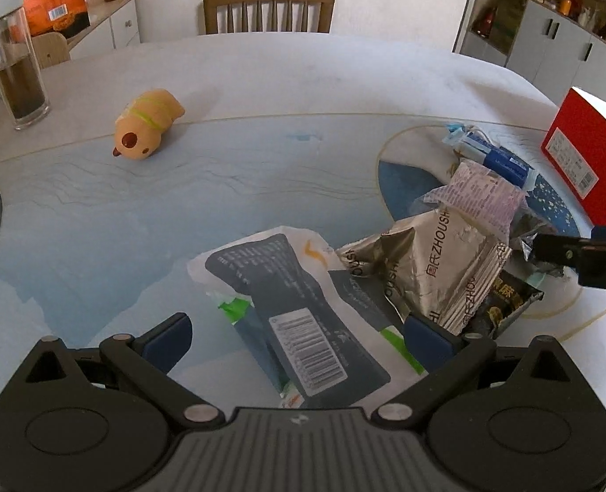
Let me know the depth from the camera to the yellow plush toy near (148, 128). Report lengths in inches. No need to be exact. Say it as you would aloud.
Ten inches
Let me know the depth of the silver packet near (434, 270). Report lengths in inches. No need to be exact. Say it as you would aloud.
Seven inches
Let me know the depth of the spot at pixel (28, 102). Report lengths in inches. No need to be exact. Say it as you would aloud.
Eleven inches
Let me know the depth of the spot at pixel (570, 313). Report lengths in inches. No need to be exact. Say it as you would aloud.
Eight inches
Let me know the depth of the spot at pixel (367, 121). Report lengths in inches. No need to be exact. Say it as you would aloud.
Thirteen inches
